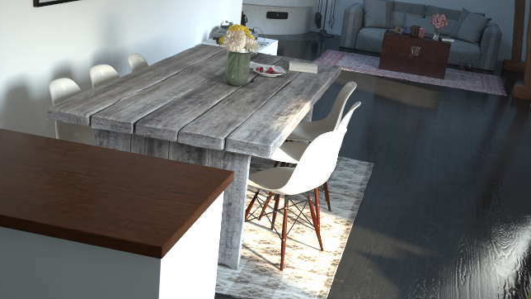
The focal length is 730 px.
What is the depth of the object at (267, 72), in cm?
498.1
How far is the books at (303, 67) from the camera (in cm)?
532.9
